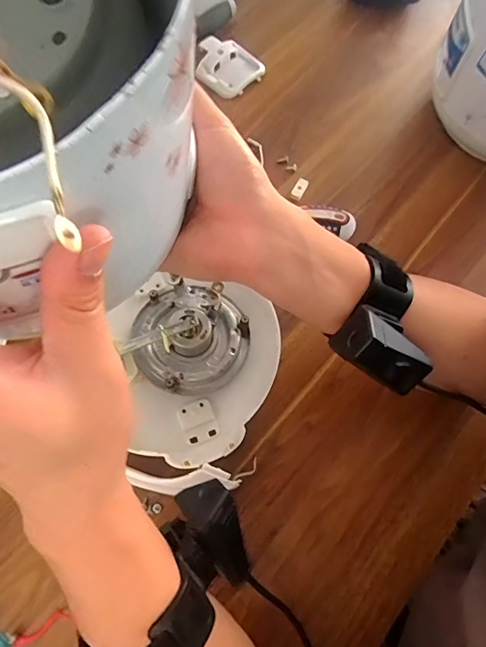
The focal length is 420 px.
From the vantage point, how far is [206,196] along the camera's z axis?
26.1cm

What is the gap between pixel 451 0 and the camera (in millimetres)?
608

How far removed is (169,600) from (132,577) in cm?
3.0

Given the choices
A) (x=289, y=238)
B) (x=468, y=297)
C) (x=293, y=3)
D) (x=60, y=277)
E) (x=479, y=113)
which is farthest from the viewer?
(x=293, y=3)

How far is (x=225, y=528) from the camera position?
9.74 inches

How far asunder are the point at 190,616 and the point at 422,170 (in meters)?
0.50

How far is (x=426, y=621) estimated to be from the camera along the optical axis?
0.871 ft

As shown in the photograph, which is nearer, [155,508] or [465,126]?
[155,508]

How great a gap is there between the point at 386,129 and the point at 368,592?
0.50 m

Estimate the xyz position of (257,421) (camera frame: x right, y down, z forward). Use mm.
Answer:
(14, 92, 386)

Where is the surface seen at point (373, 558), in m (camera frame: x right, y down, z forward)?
(0.112, 0.203, 0.353)

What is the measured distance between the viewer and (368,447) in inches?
15.20

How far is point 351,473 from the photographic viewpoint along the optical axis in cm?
37.7

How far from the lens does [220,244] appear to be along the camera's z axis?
250 millimetres

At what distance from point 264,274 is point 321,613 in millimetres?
283

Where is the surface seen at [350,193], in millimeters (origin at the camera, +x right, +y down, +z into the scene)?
(123, -147, 488)

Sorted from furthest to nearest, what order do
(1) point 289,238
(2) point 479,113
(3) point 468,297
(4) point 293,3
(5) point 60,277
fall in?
(4) point 293,3
(2) point 479,113
(3) point 468,297
(1) point 289,238
(5) point 60,277

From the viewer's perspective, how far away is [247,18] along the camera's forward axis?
660mm

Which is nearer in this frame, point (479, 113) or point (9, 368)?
point (9, 368)

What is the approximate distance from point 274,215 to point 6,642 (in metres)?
0.38

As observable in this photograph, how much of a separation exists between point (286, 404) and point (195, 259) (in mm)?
194

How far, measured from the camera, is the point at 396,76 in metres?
0.57
